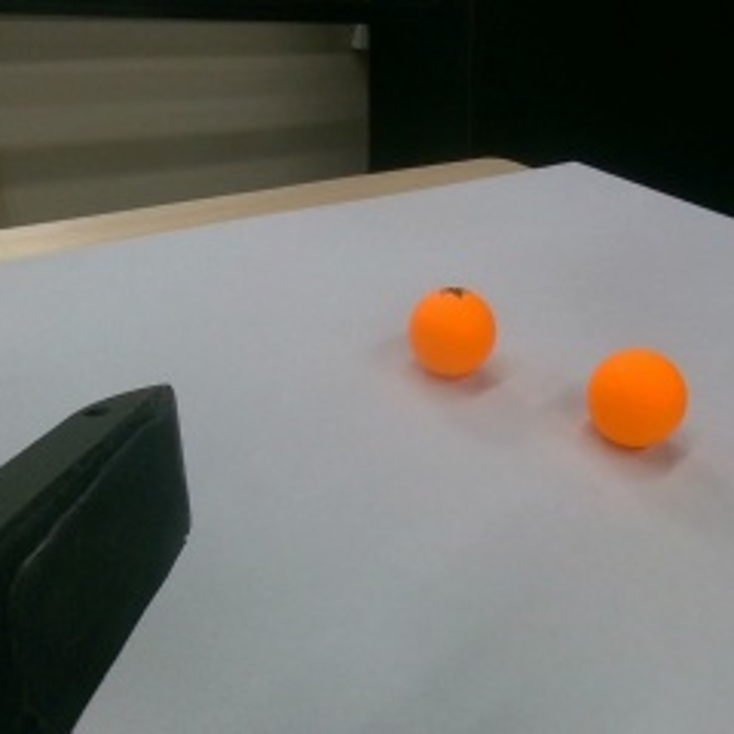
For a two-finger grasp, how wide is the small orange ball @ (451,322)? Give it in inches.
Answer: I'd estimate 1.5 inches.
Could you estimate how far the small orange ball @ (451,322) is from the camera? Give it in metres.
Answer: It's roughly 0.288 metres from the lens.
